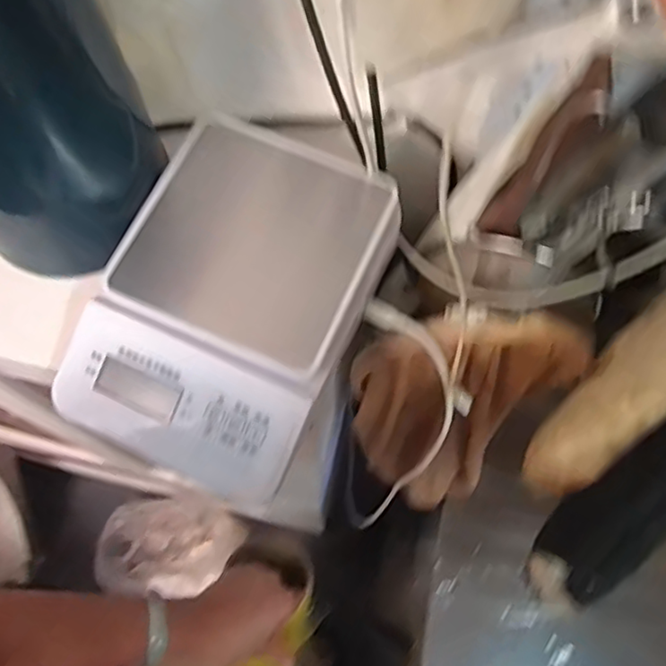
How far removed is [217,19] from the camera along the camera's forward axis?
0.448 metres

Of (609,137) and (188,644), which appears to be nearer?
(609,137)

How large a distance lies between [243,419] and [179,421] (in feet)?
0.141

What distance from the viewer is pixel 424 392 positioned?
56.4 cm

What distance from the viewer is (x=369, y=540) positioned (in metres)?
1.193

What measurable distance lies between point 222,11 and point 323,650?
122.5cm

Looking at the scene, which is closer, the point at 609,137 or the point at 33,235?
the point at 609,137

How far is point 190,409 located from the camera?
40.1cm

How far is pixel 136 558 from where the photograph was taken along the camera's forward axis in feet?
4.541

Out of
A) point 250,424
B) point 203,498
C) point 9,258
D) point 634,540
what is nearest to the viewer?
point 634,540

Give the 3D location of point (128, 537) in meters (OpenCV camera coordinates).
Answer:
(-0.403, 0.403, 1.287)

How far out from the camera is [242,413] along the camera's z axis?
0.393 meters

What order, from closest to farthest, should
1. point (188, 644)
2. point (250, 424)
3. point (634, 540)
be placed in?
point (634, 540)
point (250, 424)
point (188, 644)

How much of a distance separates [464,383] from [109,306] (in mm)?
267

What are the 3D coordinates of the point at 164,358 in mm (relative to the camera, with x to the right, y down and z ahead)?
(-105, 16, 404)

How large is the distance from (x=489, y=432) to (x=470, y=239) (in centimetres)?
19.0

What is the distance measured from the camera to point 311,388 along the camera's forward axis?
386 millimetres

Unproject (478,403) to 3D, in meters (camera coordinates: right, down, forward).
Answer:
(0.116, 0.056, 0.518)

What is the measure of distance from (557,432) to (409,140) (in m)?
0.310

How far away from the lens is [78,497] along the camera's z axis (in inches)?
57.52

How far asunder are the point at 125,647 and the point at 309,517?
77.7 cm

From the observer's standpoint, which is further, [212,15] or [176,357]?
[212,15]

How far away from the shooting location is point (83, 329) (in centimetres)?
41.1
